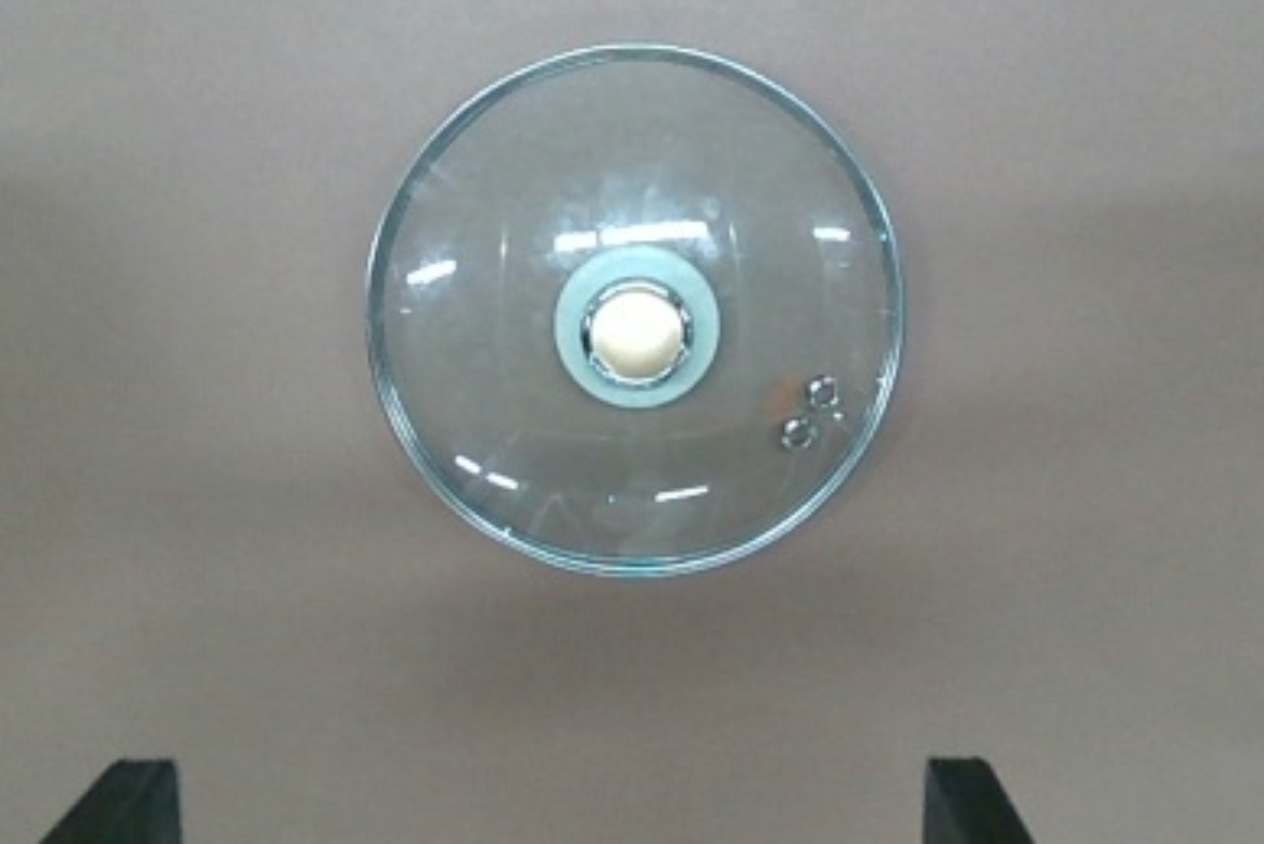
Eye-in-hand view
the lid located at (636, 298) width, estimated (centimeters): 23.8
